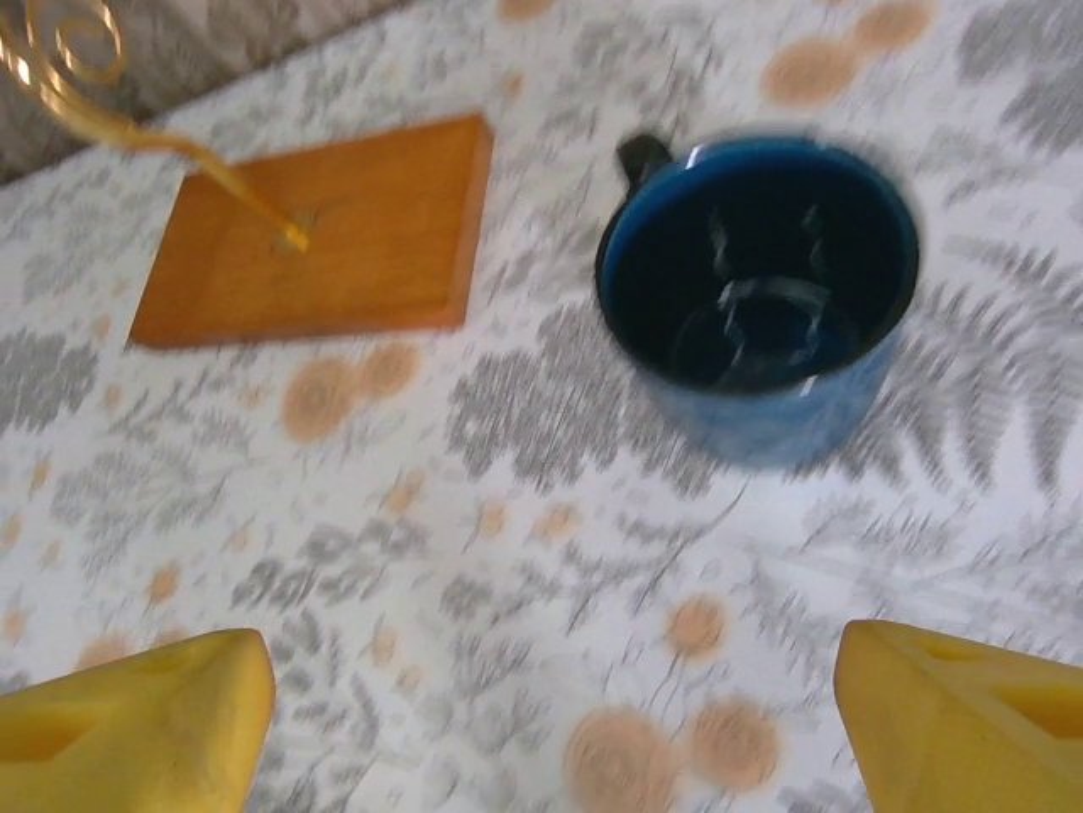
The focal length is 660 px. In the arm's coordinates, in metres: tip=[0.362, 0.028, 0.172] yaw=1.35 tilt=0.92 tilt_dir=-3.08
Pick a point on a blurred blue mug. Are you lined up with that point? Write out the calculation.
Blurred blue mug: pixel (762, 280)
Spot straight below the gripper: (710, 685)
Error right in the picture ≈ 0.040 m
Error up in the picture ≈ 0.140 m
Picture right, in the arm's axes = (cos(yaw), sin(yaw)) = (cos(1.35), sin(1.35)) = (0.219, 0.976)
Picture up, in the arm's axes = (-sin(yaw), cos(yaw)) = (-0.976, 0.219)
Move = error right · picture right + error up · picture up = 0.040 · (0.219, 0.976) + 0.140 · (-0.976, 0.219) = (-0.128, 0.070) m
Target = tip + move = (0.362, 0.028) + (-0.128, 0.070) = (0.234, 0.098) m
Distance to move = √((-0.128)² + 0.070²) = 0.146 m
Lined up (within 0.02 m)? 0.146 ≥ 0.02, so no
